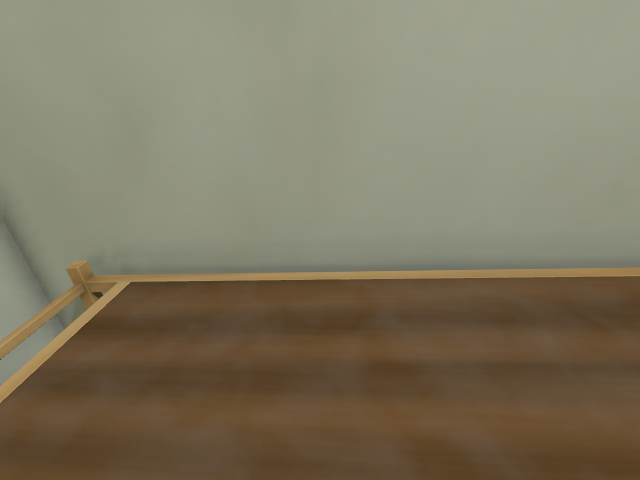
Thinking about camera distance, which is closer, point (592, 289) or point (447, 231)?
point (592, 289)

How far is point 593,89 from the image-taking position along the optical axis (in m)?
0.29

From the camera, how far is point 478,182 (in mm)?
339

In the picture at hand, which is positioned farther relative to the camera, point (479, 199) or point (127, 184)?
point (127, 184)

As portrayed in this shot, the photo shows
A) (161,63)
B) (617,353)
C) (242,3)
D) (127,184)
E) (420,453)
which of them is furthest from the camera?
(127,184)

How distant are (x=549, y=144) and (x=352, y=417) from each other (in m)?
0.29

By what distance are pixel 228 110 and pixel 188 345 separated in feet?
0.73

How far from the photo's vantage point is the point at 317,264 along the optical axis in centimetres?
40.6

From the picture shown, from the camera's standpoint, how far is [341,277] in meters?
0.35

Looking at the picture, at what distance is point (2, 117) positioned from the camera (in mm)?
370

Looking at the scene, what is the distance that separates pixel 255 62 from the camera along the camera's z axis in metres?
0.31

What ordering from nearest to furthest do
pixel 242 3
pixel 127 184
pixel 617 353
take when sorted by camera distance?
1. pixel 617 353
2. pixel 242 3
3. pixel 127 184

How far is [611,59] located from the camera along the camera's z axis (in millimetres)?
280

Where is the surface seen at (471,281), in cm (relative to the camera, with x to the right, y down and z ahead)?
(14.2, 3.9, 32.1)

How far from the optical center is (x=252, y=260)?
0.41m

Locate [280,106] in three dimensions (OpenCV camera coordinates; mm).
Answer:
(-38, -128, 329)

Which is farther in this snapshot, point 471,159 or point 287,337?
point 471,159

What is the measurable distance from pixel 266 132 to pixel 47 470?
0.30 m

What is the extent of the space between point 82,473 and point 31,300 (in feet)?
1.24

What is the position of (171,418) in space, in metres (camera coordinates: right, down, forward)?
(-0.096, 0.115, 0.222)

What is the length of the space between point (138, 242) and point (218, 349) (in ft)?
0.74

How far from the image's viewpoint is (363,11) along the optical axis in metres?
0.29

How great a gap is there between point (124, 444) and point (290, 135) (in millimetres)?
278
